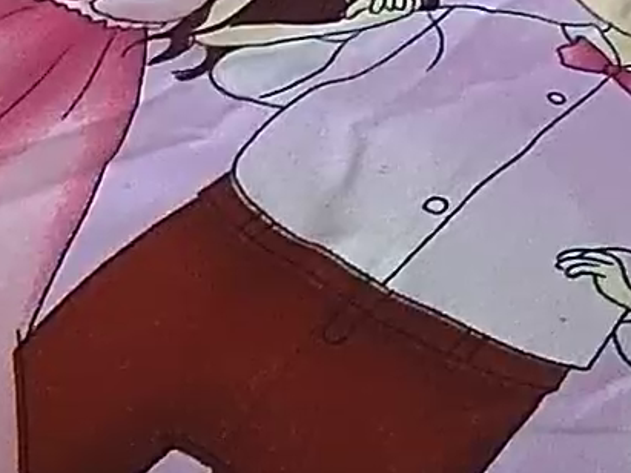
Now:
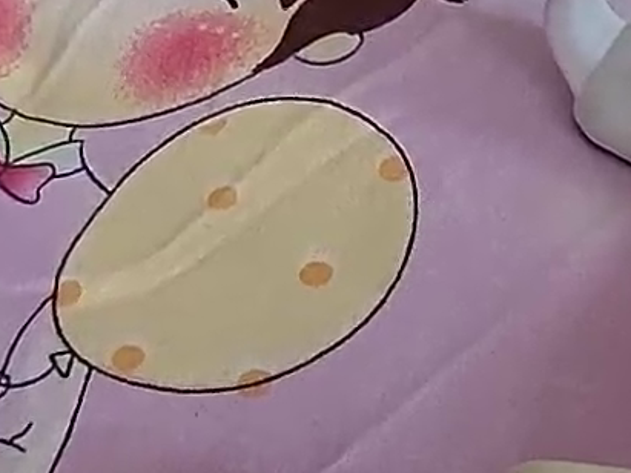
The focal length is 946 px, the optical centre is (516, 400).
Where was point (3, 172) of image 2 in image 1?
[618, 72]
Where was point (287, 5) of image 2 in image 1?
out of view
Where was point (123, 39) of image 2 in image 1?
out of view
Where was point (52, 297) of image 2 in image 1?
out of view
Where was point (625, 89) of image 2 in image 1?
out of view
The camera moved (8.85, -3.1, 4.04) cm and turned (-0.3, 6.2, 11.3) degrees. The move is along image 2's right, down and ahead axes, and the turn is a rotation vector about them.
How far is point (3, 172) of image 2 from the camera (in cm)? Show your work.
In image 1: (618, 72)
Lens distortion: too large to triangulate
Depth ≈ 16.2 cm
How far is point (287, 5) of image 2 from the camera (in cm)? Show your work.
In image 1: out of view, so can't triangulate
Depth ≈ 18.3 cm
